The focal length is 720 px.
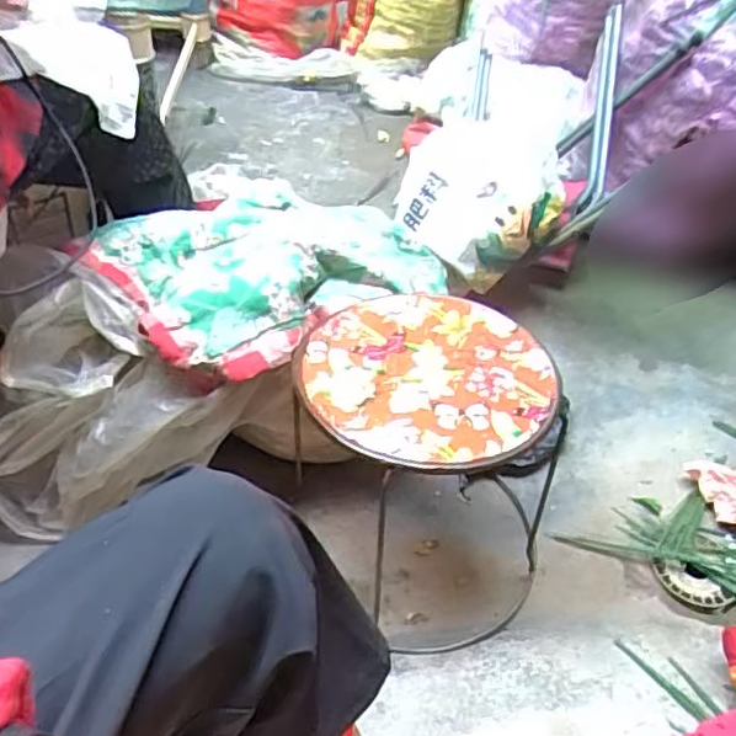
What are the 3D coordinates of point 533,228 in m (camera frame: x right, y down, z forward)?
(0.271, -0.229, 1.177)

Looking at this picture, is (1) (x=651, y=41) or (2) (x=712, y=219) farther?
(2) (x=712, y=219)

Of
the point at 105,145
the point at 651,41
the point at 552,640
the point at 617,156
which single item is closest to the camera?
the point at 552,640

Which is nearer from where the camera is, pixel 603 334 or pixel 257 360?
pixel 257 360

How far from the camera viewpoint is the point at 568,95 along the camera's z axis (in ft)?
4.688

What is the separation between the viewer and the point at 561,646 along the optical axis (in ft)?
2.819

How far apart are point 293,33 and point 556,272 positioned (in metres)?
1.026

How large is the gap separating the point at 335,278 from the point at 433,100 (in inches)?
32.81

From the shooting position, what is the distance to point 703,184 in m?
1.301

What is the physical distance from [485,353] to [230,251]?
13.72 inches

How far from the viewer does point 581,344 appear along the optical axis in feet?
4.138

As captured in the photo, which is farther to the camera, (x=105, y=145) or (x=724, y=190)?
(x=724, y=190)

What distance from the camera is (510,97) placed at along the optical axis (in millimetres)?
1427

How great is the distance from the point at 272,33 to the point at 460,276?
103.8cm

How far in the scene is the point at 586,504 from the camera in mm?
1034

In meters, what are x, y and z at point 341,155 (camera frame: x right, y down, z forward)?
(-0.061, -0.493, 1.669)

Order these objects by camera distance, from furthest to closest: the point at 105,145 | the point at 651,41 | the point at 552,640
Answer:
the point at 651,41 > the point at 105,145 > the point at 552,640

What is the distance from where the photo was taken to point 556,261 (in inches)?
51.41

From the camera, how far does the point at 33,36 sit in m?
1.007

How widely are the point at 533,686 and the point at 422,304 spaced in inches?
17.85

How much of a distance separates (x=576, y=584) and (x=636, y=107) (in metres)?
0.819

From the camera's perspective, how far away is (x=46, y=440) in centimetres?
91.6

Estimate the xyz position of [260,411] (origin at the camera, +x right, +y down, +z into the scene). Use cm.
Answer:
(-13.2, 5.4, 88.1)
